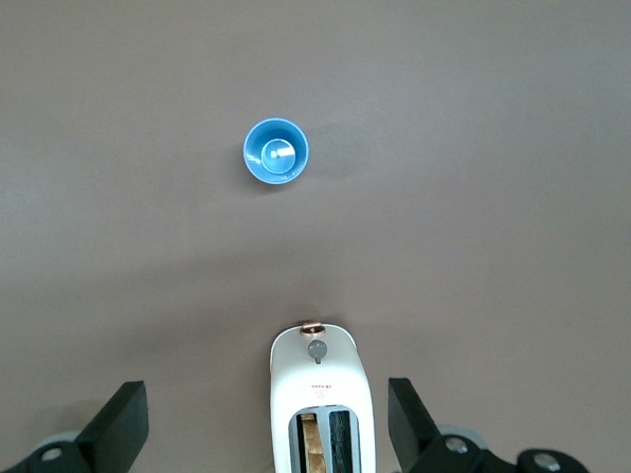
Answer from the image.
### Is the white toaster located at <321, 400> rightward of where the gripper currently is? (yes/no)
yes

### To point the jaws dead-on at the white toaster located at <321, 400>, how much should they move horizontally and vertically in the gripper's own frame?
right 47 mm / down 181 mm

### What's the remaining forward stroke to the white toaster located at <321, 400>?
324 mm

